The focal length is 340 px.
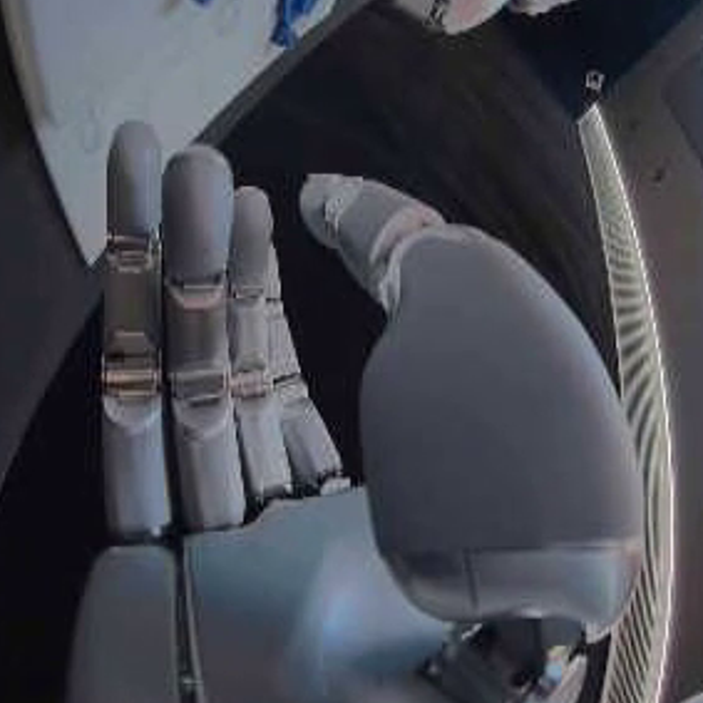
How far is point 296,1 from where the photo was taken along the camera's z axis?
0.226 metres

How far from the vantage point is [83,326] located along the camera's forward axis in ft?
0.763

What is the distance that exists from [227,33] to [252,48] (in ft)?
0.200

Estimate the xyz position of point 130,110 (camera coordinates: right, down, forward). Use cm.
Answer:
(-12.4, -10.3, 14.0)

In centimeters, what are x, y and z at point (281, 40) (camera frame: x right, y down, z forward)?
(-6.7, -23.3, 25.5)

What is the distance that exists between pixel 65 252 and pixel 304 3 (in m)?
0.256

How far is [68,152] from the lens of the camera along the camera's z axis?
11.3 cm

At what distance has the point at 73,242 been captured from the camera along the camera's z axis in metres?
0.166

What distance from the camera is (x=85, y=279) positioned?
20.4cm

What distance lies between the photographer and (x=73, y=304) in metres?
0.200

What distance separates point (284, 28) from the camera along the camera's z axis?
0.242m

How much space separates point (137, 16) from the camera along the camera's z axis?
0.330 feet

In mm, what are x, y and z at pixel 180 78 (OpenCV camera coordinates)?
(-112, -138, 168)

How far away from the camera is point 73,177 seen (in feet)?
0.417
